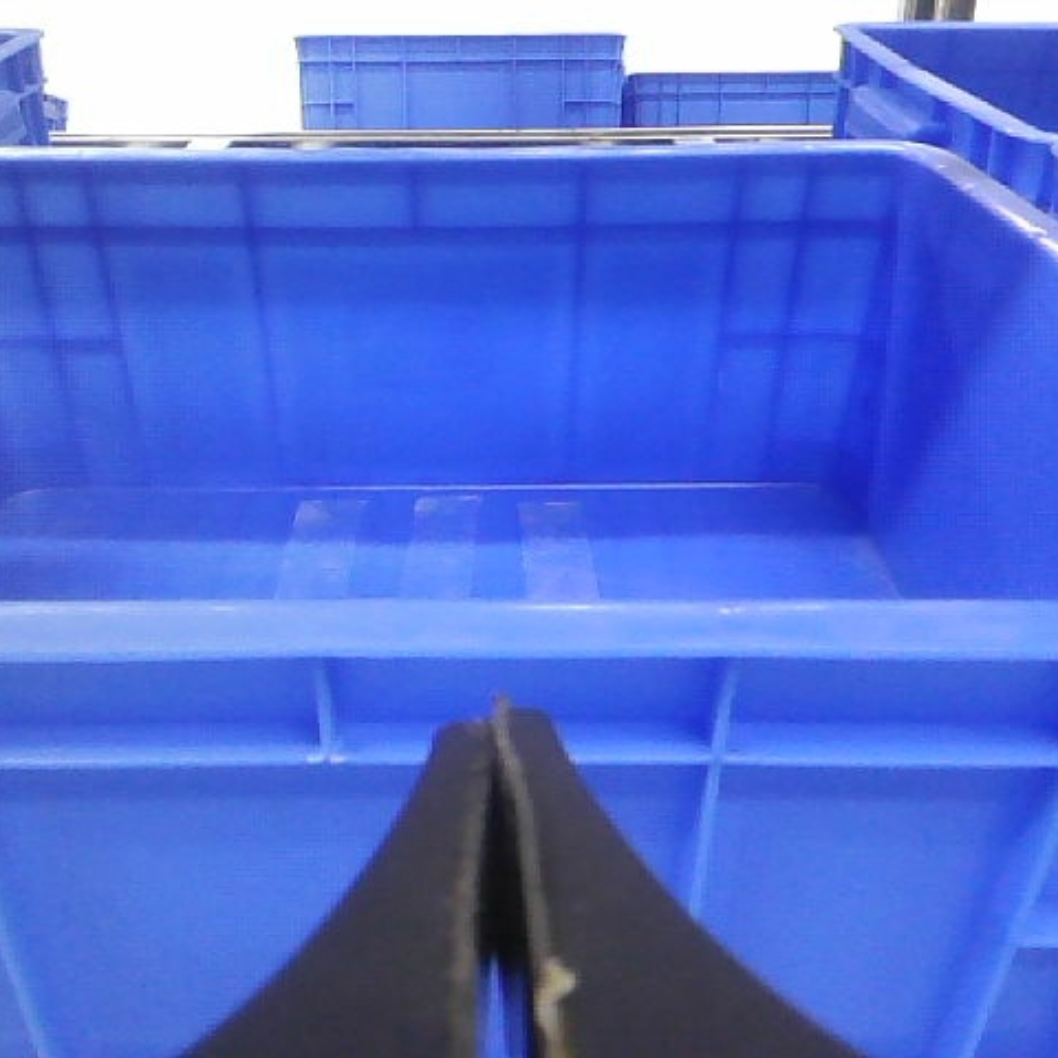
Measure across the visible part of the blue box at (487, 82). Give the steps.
Actual size: about 41.2 cm
Opposite edges: (300, 82), (622, 82)
Size in pixels = 622 - 300 = 322 px
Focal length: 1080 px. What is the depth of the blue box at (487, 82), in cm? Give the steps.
Distance from the camera = focal length * actual size / size in pixels = 1080 * 41.2 / 322 = 138.2 cm
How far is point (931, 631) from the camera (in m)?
0.173
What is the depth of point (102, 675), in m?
0.182
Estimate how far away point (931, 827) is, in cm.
20.2
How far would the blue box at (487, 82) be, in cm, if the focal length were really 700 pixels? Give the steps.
Distance from the camera = focal length * actual size / size in pixels = 700 * 41.2 / 322 = 89.6 cm
